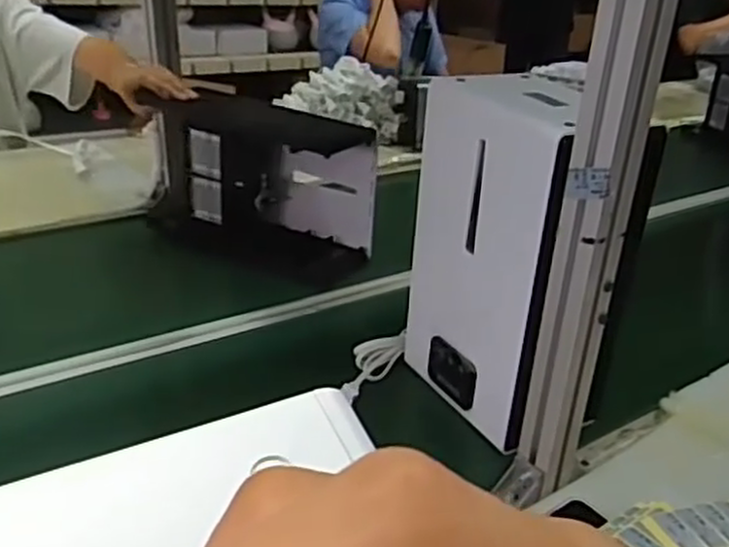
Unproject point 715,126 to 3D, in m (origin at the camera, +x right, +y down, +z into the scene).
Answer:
(0.951, -0.398, 2.011)

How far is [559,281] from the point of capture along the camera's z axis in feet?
2.100

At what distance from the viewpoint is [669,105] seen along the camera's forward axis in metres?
2.718

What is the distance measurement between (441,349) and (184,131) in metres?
0.599

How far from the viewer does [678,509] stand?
696 mm

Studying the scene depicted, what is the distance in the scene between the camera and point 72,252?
133.2 centimetres

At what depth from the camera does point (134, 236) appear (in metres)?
1.315

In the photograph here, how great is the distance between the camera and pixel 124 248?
132.4cm

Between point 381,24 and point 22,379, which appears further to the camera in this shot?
point 381,24

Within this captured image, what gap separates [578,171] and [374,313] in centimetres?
64.7

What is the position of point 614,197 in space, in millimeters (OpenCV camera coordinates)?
(198, -60, 592)

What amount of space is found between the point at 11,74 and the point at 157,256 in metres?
0.530

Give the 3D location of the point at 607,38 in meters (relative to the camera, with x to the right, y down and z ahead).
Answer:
(0.179, -0.171, 0.557)

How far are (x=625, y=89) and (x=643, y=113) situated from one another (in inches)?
1.35

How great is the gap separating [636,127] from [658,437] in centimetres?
36.8

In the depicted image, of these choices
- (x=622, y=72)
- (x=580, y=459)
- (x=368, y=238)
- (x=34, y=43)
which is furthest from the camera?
(x=34, y=43)

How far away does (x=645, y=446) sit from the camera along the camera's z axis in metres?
0.766

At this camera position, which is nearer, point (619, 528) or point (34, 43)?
point (619, 528)

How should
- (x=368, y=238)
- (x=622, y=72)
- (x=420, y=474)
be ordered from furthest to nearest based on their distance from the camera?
(x=368, y=238) → (x=622, y=72) → (x=420, y=474)

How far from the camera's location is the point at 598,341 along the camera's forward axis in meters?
0.658

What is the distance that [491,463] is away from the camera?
835 mm

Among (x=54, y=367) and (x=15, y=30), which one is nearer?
(x=54, y=367)

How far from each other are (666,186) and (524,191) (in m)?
1.652
